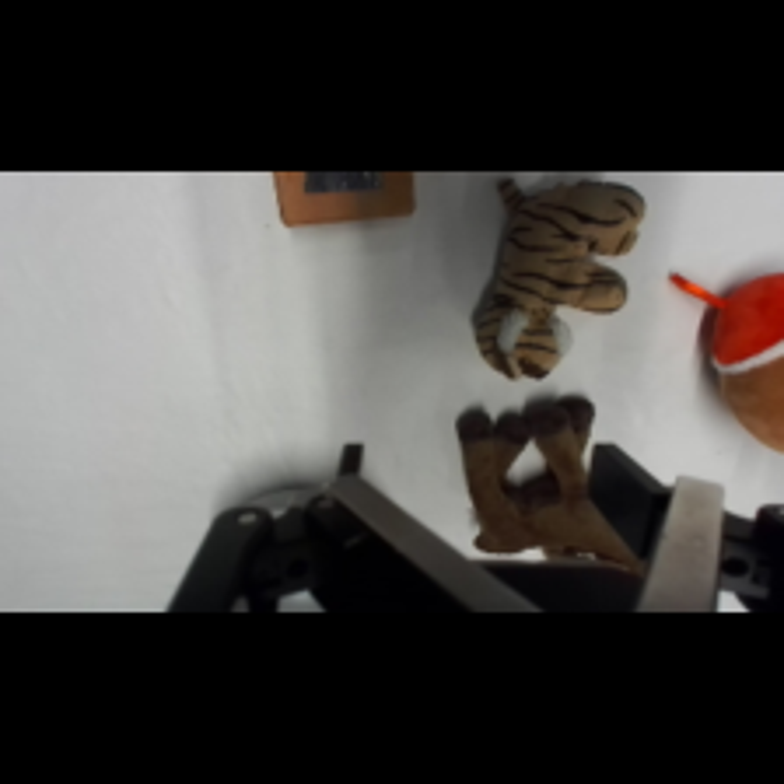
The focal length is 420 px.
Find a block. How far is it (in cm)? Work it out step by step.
Location: (344, 194)
Opposite edges: (278, 199), (414, 199)
Size in pixels = 414 − 278 = 136 px
Physical size ≈ 9.0 cm
Depth = focal length × physical size ÷ size in pixels = 420 × 9.0 ÷ 136 = 27.8 cm
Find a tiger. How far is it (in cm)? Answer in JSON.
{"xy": [551, 264], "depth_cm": 27.6}
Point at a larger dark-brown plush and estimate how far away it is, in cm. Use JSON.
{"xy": [526, 481], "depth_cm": 39.1}
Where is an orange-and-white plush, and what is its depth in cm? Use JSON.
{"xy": [754, 341], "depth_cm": 30.0}
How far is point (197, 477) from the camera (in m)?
0.398
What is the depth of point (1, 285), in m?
0.333
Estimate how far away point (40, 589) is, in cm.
44.8
